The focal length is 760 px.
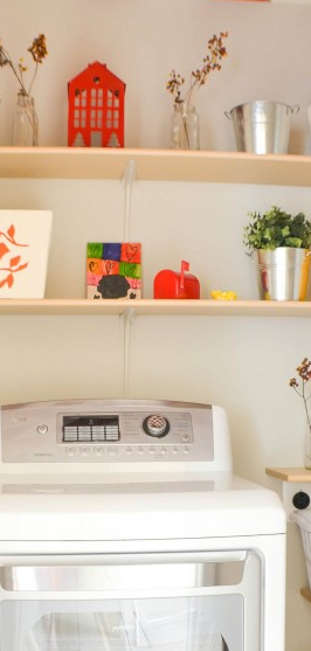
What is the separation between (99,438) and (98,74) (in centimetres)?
114

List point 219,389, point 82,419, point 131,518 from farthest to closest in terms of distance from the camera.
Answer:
point 219,389 → point 82,419 → point 131,518

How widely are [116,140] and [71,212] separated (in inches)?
10.8

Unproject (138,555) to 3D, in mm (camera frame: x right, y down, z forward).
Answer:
(-37, 502, 1639)

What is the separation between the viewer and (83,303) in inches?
85.7

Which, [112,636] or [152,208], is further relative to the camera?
[152,208]

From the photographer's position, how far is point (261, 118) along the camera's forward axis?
233 cm

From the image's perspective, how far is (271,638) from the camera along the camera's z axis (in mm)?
1678

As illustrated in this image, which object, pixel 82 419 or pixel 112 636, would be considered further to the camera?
pixel 82 419

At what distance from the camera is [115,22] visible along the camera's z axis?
2592 millimetres

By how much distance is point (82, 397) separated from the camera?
2.44 metres

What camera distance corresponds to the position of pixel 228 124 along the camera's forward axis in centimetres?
262

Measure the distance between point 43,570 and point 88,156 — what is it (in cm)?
121

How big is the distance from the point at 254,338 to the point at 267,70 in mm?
909

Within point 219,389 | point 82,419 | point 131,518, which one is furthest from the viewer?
point 219,389

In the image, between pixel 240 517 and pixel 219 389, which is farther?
pixel 219 389

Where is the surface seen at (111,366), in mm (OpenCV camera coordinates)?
(-143, 135, 2485)

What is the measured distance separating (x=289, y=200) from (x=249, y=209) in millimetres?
142

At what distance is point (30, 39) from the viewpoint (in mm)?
2562

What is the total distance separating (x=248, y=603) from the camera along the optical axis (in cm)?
167

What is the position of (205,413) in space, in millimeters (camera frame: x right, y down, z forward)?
(141, 251, 2173)

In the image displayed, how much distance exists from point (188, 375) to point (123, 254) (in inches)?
17.8

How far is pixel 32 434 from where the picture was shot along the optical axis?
2.09 meters
